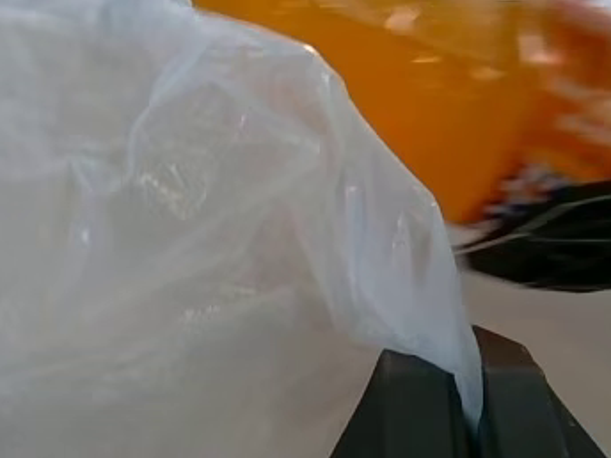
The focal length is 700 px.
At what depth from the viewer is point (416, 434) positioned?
0.065 meters

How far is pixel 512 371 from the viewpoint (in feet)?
0.240

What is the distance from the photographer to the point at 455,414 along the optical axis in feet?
0.226

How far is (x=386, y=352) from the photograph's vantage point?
0.260ft

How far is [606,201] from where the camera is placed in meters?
0.140

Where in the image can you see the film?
(77, 235)

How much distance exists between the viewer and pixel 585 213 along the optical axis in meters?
0.141

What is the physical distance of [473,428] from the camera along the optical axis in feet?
0.227

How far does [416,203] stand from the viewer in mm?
96
